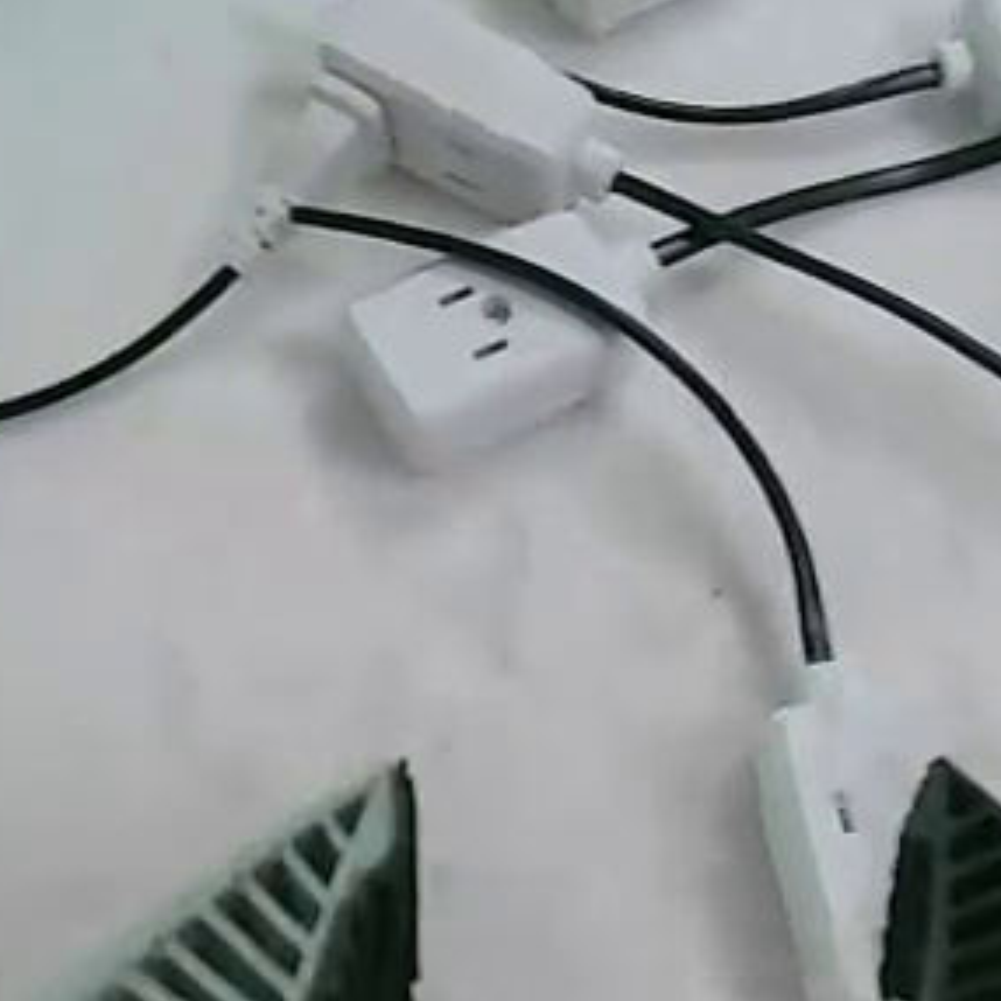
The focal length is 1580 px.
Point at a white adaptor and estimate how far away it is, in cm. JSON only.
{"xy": [439, 89], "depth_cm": 28.4}
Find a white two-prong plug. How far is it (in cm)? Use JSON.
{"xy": [824, 824], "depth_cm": 25.4}
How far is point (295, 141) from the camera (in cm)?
29.3
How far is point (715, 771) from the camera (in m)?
0.266
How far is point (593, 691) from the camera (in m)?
0.271
